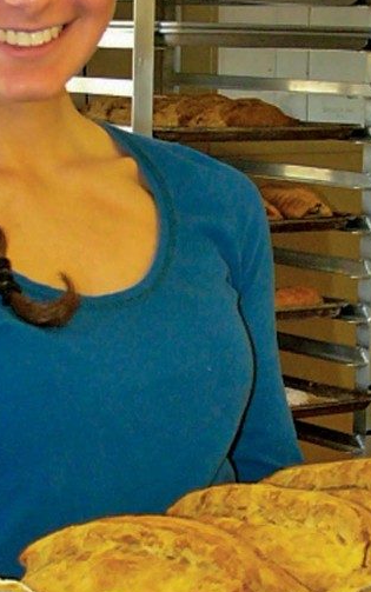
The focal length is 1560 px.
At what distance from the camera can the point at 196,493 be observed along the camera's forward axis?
111 cm

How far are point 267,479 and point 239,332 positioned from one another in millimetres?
121

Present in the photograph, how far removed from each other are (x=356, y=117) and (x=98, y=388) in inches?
122

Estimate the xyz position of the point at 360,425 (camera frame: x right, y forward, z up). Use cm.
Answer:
(37, 326, -27)

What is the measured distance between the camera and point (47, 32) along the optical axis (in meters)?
1.11

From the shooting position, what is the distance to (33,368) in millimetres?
1082

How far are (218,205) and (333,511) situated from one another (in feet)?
1.09

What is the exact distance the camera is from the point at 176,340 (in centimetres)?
116

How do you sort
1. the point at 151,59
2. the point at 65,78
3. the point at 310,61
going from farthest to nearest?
the point at 310,61 > the point at 151,59 > the point at 65,78

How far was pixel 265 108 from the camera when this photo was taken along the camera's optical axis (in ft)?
10.5

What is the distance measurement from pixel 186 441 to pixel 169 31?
1.89 metres

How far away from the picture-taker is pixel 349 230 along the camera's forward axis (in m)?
3.21

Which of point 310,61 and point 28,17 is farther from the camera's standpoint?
point 310,61

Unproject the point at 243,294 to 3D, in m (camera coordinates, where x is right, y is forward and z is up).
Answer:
(0.05, 1.31, 0.00)

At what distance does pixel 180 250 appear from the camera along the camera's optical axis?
4.03 feet

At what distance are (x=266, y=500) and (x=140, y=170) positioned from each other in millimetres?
342

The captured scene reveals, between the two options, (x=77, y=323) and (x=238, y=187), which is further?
(x=238, y=187)

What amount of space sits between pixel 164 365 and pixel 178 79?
7.96 feet

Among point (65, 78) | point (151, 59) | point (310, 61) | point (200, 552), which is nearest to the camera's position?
point (200, 552)

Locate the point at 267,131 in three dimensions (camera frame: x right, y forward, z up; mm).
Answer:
(159, 3029, 318)

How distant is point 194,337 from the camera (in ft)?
3.86

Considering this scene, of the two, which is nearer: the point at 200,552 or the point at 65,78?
the point at 200,552

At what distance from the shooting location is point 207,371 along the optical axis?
1.18 meters
